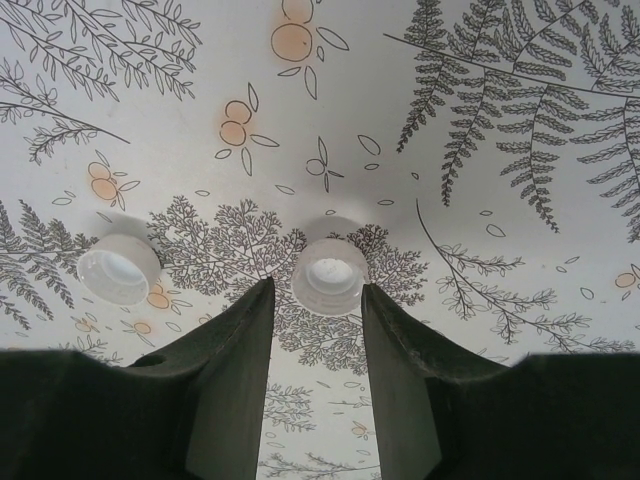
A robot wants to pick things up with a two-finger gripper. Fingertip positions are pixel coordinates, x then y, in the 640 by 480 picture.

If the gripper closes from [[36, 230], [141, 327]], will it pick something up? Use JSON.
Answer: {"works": false, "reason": "slips"}

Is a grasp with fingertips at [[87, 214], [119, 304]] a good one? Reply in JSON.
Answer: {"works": true}

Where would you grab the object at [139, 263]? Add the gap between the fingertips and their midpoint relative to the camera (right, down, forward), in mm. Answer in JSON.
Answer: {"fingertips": [[71, 226], [175, 298]], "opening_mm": 53, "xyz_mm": [-87, 11, 173]}

